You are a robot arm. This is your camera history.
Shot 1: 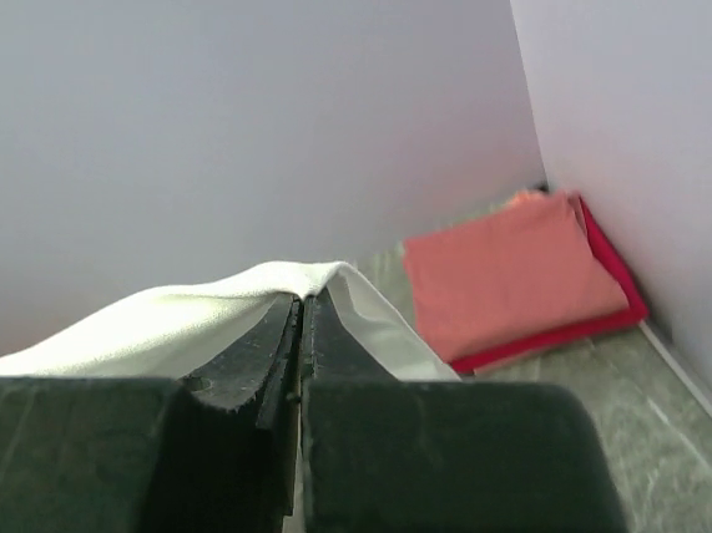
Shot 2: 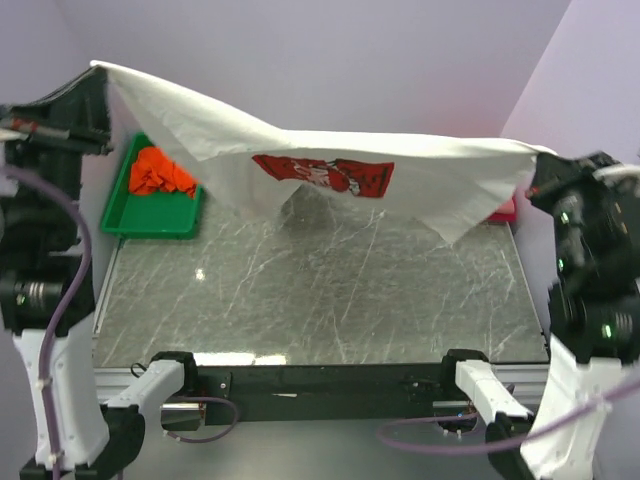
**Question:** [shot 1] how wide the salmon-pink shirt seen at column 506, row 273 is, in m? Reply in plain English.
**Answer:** Around 0.236 meters across.

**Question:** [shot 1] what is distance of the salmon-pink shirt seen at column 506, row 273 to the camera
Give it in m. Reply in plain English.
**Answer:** The camera is 0.654 meters from the salmon-pink shirt seen at column 506, row 273.

